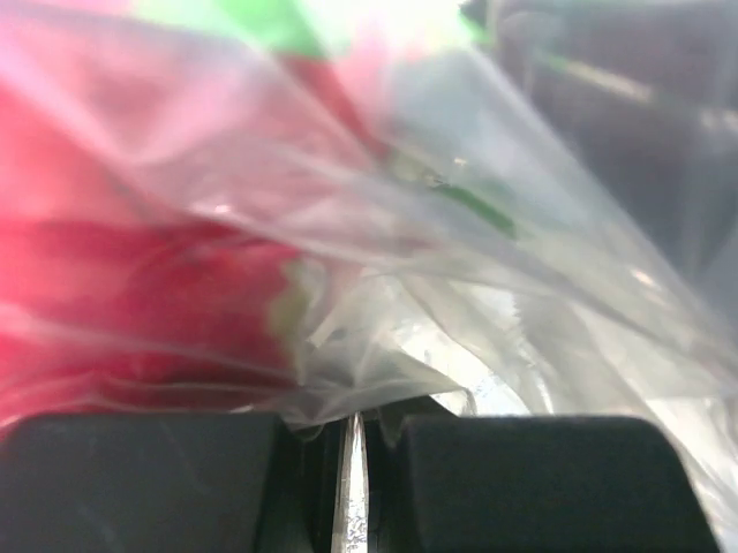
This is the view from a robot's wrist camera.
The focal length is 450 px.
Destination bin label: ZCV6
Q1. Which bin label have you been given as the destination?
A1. The destination bin label is ZCV6.

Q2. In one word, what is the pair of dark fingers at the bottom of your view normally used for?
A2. Gripping

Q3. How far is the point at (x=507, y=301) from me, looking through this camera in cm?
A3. 15.6

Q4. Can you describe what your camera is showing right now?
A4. A very close, blurry view of crinkled clear plastic with something red and a bit of green behind it, a dark grey area at the upper right, and two dark gripper fingers at the bottom edge.

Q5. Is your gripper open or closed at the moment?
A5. Nearly closed, with a narrow gap

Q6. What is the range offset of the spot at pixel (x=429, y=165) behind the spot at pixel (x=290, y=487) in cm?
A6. 9.9

